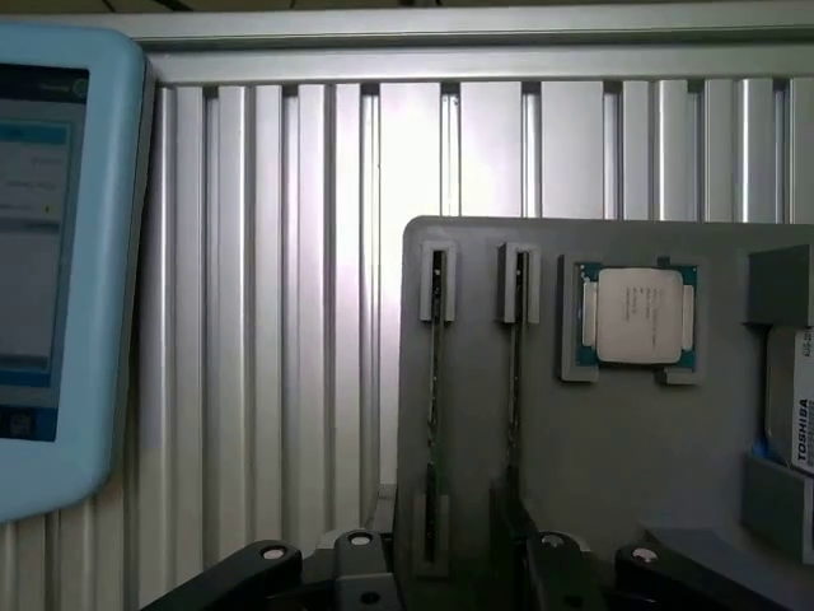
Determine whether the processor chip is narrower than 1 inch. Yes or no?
No.
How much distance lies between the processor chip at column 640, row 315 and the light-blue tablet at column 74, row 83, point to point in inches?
10.6 inches.
